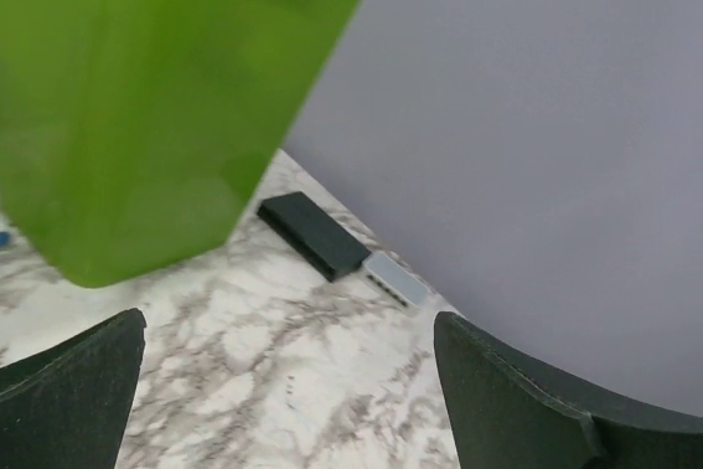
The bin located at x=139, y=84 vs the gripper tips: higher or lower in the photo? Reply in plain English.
The bin located at x=139, y=84 is higher in the photo.

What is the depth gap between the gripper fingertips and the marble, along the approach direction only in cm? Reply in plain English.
9.4 centimeters from the fingertips.

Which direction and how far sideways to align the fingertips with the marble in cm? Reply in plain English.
About 1.4 centimeters to the left.

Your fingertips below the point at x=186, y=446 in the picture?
No.

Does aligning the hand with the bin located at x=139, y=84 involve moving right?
no

